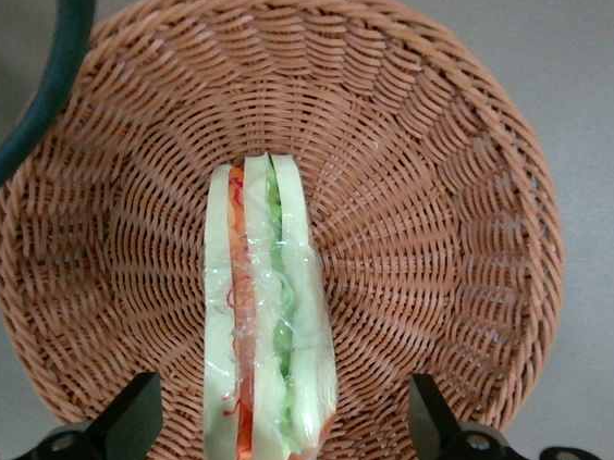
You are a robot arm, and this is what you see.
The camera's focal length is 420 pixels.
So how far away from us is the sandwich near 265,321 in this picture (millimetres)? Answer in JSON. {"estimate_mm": 173}
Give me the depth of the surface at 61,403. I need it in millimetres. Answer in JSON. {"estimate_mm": 237}
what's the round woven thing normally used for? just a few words holding or carrying things
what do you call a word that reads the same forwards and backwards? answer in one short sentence a word like that is called a palindrome.
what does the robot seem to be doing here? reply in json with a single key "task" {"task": "picking up or placing a wrapped sandwich in a wicker basket"}
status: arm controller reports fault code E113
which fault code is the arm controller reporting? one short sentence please the arm controller is reporting fault code E113.
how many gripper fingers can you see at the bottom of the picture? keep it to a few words two gripper fingers
